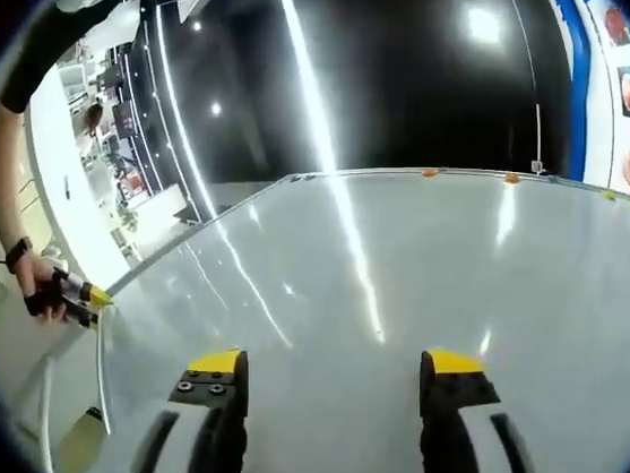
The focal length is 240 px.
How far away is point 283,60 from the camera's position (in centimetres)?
195.1

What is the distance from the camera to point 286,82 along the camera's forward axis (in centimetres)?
209.8

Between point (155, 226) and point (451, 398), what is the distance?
20.994 feet

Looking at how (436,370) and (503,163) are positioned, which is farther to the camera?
(503,163)

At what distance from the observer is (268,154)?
284.2 cm

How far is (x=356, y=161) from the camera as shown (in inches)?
81.76

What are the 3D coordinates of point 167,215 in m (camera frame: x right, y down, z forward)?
(-3.747, -0.567, 5.217)

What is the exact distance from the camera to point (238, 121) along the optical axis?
283.2 centimetres

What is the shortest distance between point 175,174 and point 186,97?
7.351ft

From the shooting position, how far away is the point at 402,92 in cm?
150.0

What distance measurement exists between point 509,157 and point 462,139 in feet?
1.306

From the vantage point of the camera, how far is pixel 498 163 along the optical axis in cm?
132.4

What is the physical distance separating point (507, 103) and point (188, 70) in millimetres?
4286

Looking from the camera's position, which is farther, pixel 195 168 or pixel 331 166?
pixel 195 168

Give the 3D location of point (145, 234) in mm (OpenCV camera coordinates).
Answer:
(-4207, -96, 4801)

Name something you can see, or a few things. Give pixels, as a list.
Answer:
- whiteboard (422, 267)

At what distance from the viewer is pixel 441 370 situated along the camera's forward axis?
0.072 meters

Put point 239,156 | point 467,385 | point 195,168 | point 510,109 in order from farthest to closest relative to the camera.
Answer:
point 195,168 → point 239,156 → point 510,109 → point 467,385
